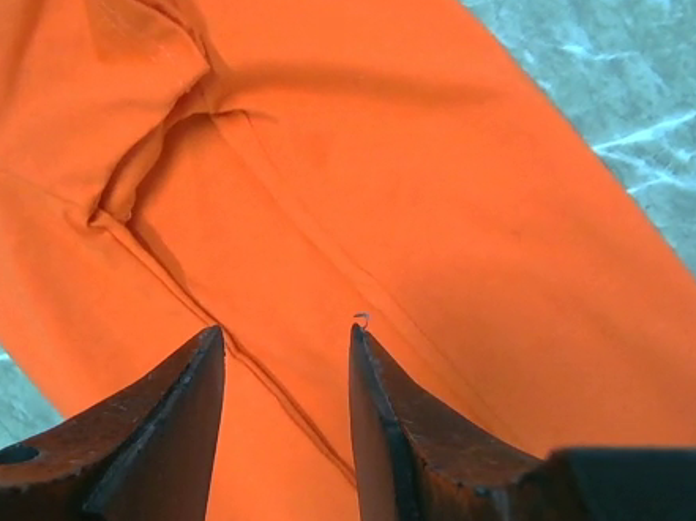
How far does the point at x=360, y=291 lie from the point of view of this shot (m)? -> Roughly 0.259 m.
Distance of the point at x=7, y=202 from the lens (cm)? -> It's roughly 24.8 cm from the lens.
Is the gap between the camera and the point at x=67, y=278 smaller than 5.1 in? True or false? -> false
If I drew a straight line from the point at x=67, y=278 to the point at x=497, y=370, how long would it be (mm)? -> Estimated: 191 mm.
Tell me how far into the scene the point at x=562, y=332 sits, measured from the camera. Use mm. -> 262 mm or so.
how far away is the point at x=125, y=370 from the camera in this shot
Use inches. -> I'd estimate 10.8 in.
